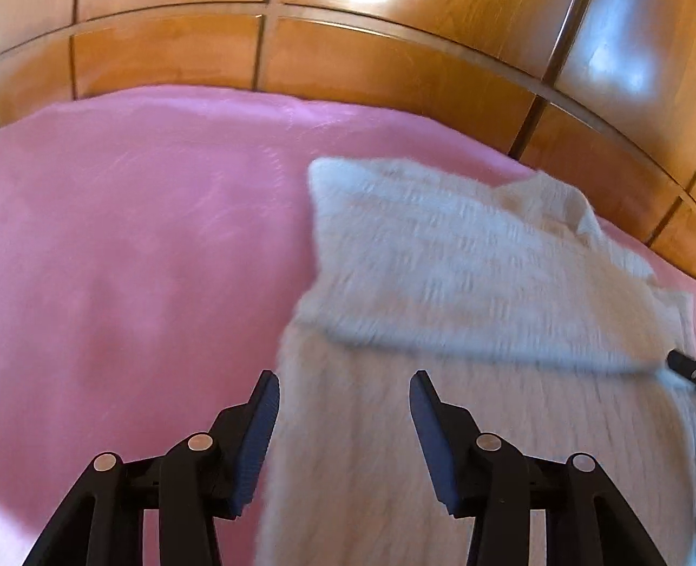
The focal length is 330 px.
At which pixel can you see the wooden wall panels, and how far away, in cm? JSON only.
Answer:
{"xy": [172, 54], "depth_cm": 36.2}

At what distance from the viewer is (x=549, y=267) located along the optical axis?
23.3 centimetres

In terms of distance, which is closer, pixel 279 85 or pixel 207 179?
pixel 207 179

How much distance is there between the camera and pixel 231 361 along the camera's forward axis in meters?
0.155

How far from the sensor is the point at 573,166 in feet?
1.364

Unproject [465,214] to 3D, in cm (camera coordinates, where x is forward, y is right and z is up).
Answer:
(26.0, 9.7, 5.7)

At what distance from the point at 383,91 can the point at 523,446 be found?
0.444 meters

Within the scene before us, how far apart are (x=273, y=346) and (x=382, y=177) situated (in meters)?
0.169

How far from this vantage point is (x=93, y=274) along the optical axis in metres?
0.164

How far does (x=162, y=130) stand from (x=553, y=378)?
41.9cm

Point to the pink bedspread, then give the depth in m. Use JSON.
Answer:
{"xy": [91, 272], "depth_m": 0.165}

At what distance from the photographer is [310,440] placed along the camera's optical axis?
135 mm

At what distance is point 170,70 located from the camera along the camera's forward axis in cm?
38.2

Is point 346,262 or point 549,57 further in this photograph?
point 549,57

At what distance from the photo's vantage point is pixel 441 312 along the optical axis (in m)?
0.199

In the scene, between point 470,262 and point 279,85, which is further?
point 279,85

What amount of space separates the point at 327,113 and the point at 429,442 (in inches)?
15.26

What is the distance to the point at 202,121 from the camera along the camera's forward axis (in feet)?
1.047

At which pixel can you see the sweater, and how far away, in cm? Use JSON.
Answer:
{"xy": [459, 282], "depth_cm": 21.7}

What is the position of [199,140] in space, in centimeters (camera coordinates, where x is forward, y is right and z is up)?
(28.9, -14.8, 14.5)
